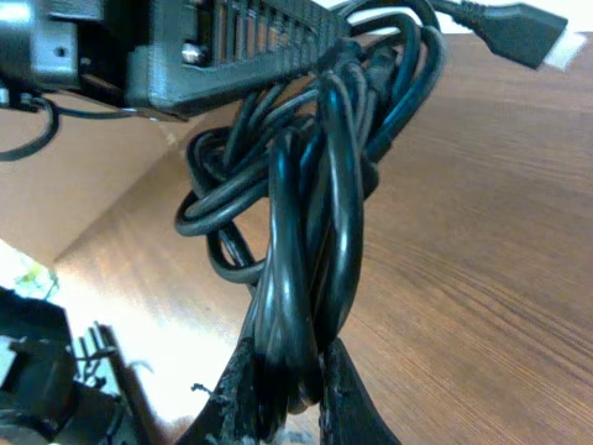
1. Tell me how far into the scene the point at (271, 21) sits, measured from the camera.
15.8 centimetres
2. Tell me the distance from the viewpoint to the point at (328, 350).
8.8 centimetres
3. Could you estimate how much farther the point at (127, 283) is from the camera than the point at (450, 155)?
17.9 centimetres
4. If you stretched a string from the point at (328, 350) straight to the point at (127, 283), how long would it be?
67.2 centimetres
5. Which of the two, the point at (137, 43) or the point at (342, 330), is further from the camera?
the point at (342, 330)
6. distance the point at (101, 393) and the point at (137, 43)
44.2 centimetres
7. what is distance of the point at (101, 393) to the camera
45.8 centimetres
